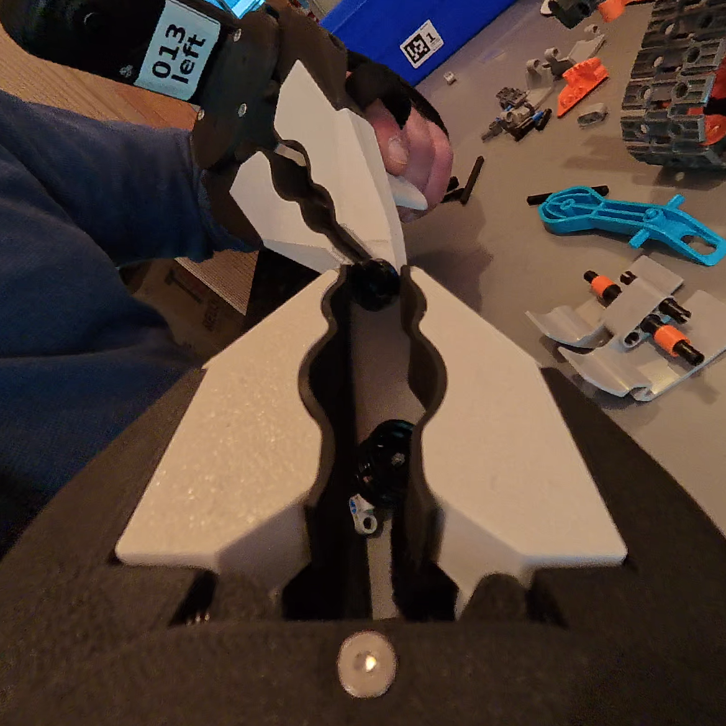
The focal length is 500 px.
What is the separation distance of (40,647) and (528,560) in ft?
0.185

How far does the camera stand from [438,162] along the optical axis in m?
0.249

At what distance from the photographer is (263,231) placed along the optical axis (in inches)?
7.65

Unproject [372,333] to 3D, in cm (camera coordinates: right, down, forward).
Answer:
(0.7, -2.0, 30.8)

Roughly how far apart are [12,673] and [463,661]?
0.152 ft

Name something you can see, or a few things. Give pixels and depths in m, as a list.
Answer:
- grey panel assembly (642,330): 0.176 m

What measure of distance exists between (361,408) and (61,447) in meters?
0.145

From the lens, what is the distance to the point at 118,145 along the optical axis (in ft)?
1.272

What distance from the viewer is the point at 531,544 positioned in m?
0.067

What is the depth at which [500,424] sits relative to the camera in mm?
83

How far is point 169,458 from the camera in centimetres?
7.8

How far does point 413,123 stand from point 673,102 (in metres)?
0.111

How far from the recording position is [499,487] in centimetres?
7.3

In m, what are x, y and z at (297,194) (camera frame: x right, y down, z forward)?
(-0.026, -0.068, 0.195)

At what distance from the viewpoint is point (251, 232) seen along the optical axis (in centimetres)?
20.0
